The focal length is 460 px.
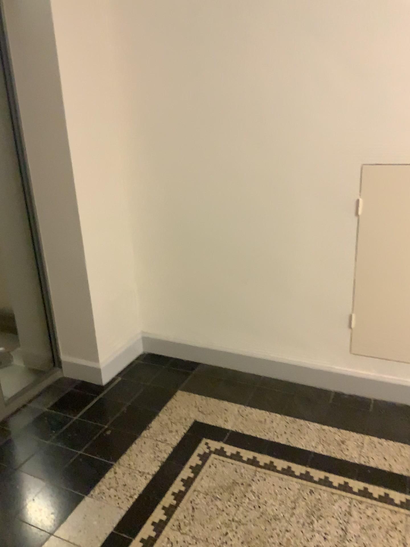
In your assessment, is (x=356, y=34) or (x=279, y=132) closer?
(x=356, y=34)

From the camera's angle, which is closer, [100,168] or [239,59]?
[239,59]

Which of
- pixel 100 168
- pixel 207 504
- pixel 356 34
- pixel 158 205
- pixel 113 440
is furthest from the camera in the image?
pixel 158 205

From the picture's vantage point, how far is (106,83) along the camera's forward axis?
249cm

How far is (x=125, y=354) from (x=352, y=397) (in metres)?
1.36

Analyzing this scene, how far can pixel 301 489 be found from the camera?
6.21 feet

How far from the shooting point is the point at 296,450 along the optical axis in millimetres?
2117

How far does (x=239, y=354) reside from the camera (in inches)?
109

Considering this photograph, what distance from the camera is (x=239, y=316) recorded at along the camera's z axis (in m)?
2.69

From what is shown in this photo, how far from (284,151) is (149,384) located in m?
1.52

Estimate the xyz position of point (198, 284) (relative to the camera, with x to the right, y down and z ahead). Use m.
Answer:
(-0.03, 0.10, 2.75)

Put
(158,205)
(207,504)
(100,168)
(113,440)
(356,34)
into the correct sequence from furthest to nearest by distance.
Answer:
(158,205) → (100,168) → (113,440) → (356,34) → (207,504)

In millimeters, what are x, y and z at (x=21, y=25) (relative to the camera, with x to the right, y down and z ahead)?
(-896, -1185, 2238)

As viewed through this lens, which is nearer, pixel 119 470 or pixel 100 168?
pixel 119 470

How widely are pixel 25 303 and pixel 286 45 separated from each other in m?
2.08

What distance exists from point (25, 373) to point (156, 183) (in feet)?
4.83

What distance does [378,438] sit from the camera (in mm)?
2160

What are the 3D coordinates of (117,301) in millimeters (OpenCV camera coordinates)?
(-518, 202, 2730)

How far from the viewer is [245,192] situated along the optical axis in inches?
96.2

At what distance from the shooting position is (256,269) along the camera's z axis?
2.55 m

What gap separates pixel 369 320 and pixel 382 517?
91 cm

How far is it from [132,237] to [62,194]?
20.6 inches

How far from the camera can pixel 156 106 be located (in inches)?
99.8
